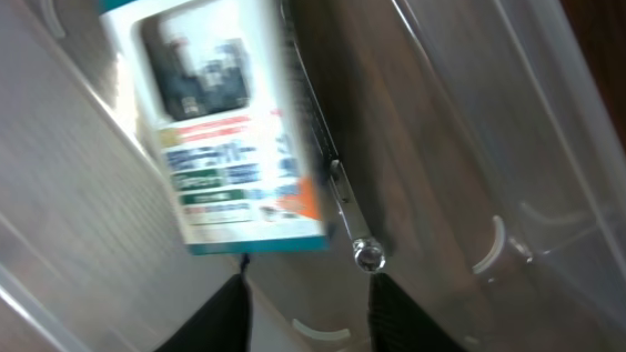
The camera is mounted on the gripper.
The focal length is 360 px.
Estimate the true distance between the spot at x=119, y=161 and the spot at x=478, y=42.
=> 0.211 m
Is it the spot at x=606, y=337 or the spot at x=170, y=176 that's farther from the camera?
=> the spot at x=606, y=337
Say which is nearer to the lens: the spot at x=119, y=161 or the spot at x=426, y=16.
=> the spot at x=426, y=16
